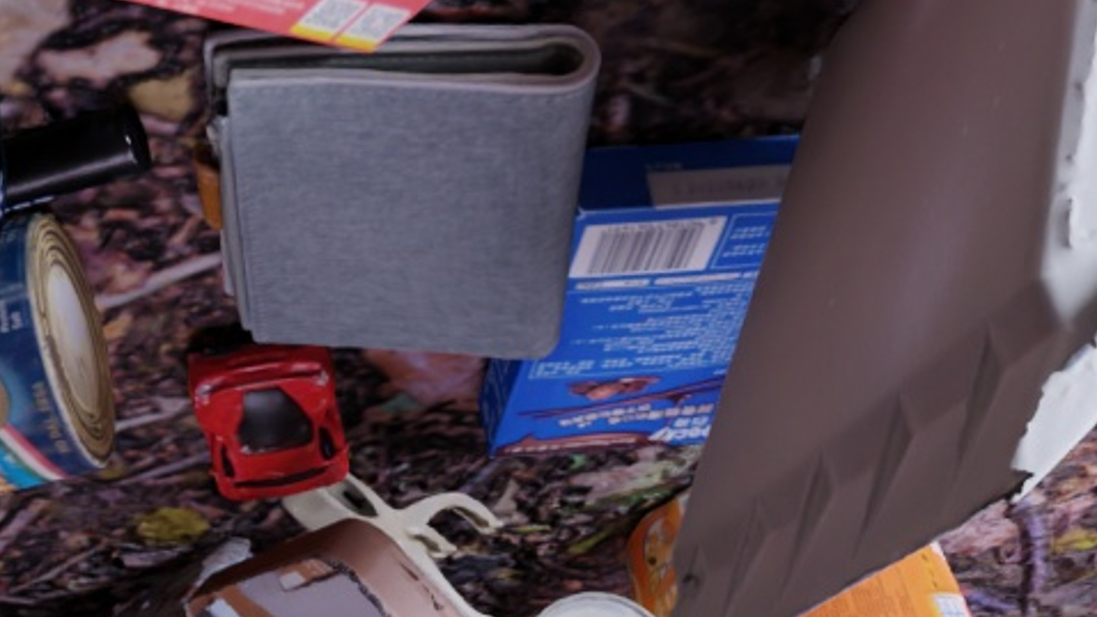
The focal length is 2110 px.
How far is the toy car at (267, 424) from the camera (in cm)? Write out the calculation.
Edge pixels: (235, 325), (235, 501)
True size ~ 5.9 cm
Size in pixels = 501 - 325 = 176 px
Depth = focal length * true size / size in pixels = 2110 * 5.9 / 176 = 70.7 cm
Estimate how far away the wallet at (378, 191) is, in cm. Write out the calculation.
Edge pixels: (207, 130), (588, 130)
True size ~ 10.5 cm
Size in pixels = 588 - 207 = 381 px
Depth = focal length * true size / size in pixels = 2110 * 10.5 / 381 = 58.1 cm
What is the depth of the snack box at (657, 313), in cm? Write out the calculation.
Edge pixels: (793, 135), (490, 450)
True size ~ 14.1 cm
Size in pixels = sqrt((793 - 490)**2 + (450 - 135)**2) = 437 px
Depth = focal length * true size / size in pixels = 2110 * 14.1 / 437 = 68.1 cm
